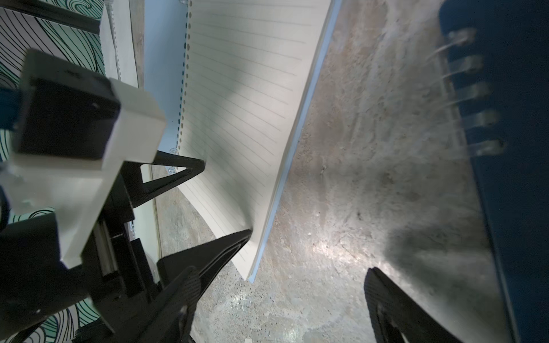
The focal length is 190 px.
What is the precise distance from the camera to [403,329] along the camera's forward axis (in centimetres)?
7.2

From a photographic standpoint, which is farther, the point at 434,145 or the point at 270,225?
the point at 270,225

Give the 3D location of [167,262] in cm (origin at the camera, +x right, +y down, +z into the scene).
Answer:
(-7.5, 5.9, 13.1)

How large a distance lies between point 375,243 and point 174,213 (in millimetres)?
295

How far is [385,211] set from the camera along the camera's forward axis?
0.337 feet

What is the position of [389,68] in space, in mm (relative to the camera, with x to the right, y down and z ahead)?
(56, -47, 95)

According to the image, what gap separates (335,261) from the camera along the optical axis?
0.413ft

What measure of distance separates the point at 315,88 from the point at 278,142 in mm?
44

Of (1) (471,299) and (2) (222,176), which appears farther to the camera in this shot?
(2) (222,176)

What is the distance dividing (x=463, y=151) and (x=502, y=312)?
2.45 inches

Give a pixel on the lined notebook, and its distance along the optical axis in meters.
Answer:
(252, 103), 0.159 meters

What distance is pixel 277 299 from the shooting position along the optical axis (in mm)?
167

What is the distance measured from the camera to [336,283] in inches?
5.00

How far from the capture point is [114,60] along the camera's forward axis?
498 mm

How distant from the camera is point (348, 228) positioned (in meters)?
0.118

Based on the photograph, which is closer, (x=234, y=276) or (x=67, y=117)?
(x=67, y=117)

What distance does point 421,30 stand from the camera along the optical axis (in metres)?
0.085
